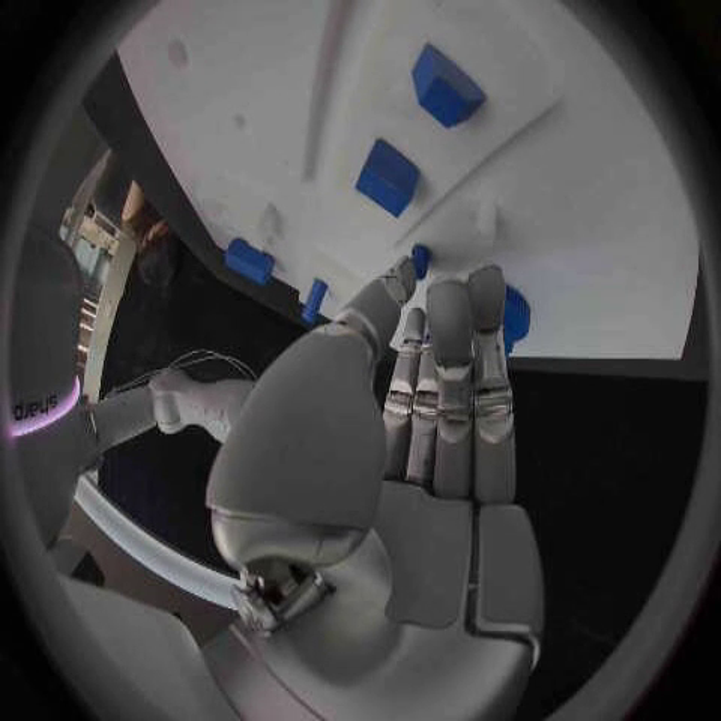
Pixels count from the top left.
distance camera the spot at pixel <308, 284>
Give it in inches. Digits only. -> 10
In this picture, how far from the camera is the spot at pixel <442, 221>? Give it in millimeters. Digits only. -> 94
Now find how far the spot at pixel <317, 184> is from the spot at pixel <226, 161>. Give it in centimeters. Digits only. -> 7
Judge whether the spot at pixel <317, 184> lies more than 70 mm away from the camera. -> yes
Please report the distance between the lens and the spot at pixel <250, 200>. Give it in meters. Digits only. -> 0.13
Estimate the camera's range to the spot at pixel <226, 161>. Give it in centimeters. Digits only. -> 10
